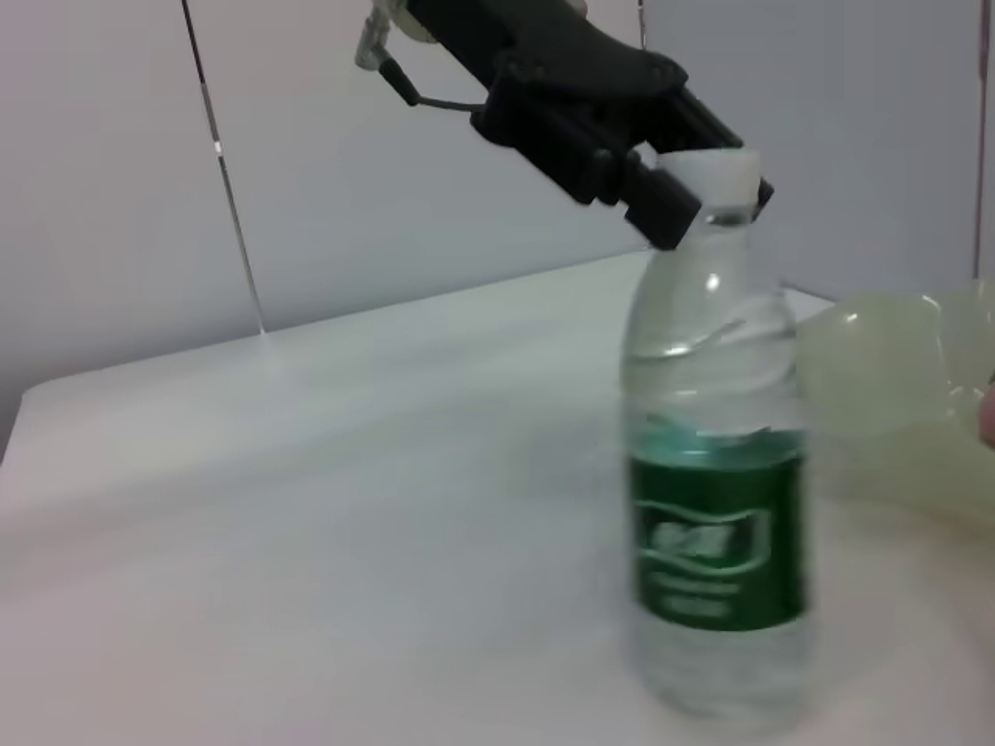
<question>How much length does the white cap at 720,177 have (centimetres)?</question>
<answer>2.8</answer>
<question>Edge to edge, how wide is the white cap at 720,177 (centimetres)?</question>
<answer>1.7</answer>
<question>The bottle at 712,412 length (centimetres)?</question>
<answer>19.1</answer>
